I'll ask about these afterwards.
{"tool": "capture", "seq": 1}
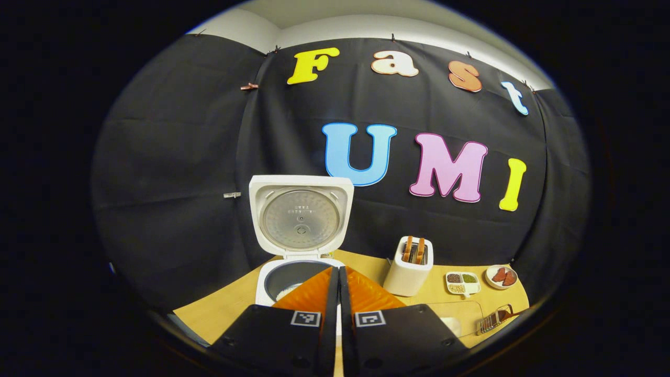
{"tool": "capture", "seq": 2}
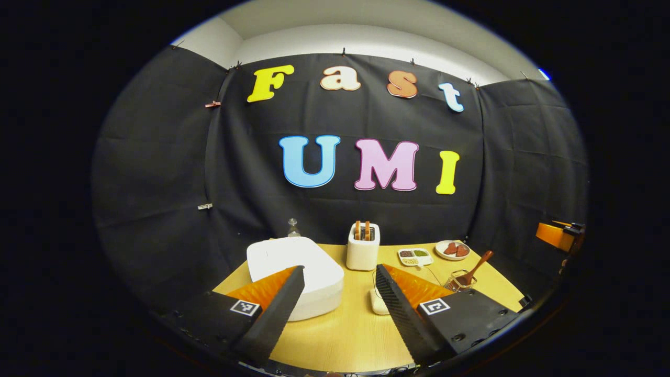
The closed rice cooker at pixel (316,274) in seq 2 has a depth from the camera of 34.3 cm.
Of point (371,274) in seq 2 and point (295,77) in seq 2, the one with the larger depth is point (295,77) in seq 2.
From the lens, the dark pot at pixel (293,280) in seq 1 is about 38.7 cm away.
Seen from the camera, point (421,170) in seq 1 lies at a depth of 60.6 cm.
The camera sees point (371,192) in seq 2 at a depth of 84.5 cm.
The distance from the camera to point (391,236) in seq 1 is 67.2 cm.
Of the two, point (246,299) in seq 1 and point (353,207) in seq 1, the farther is point (353,207) in seq 1.
